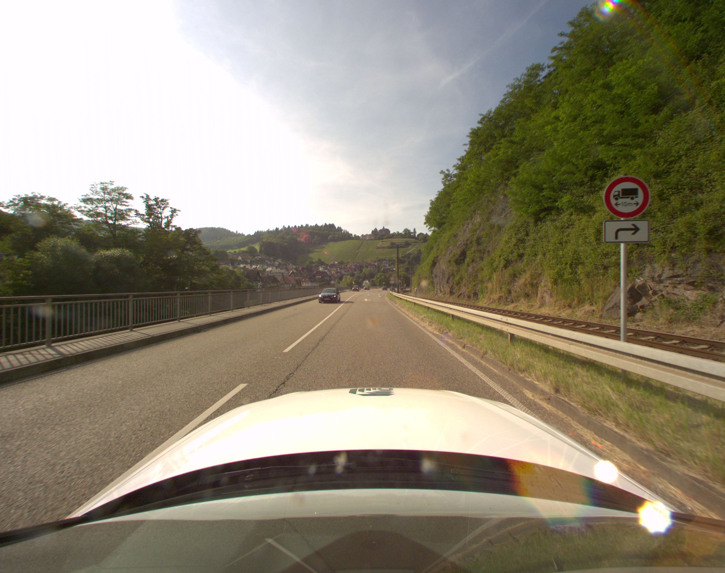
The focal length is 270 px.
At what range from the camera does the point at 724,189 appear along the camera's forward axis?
30.4ft

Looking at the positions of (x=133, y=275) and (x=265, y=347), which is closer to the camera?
(x=265, y=347)

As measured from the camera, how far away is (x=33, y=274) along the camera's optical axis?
2685cm

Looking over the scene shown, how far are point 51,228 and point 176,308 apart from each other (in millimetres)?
40907

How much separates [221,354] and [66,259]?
37.6 m

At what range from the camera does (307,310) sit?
59.2 feet

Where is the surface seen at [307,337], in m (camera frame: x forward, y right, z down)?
(8.46, -1.86, 1.60)

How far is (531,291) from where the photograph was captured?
62.9 ft

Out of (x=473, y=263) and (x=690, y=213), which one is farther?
(x=473, y=263)

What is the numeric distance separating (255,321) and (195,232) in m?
53.8

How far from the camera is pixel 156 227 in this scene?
50.6 m

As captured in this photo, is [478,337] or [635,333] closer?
[478,337]

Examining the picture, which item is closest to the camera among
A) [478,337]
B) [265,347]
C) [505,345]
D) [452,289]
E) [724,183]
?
[505,345]

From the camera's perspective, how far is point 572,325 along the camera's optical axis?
10.7m

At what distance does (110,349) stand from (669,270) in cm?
1837

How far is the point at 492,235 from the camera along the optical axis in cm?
2716

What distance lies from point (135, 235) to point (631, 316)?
5759cm

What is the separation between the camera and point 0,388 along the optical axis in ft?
14.3

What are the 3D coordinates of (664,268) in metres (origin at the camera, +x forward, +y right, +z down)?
(10.67, 11.68, -0.65)

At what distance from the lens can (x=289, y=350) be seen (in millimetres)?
6624

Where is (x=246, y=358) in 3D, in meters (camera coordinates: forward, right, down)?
(5.91, -2.63, 1.59)

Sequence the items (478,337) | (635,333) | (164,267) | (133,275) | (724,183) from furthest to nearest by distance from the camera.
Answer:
(164,267) → (133,275) → (724,183) → (635,333) → (478,337)

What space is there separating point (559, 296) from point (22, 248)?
184ft
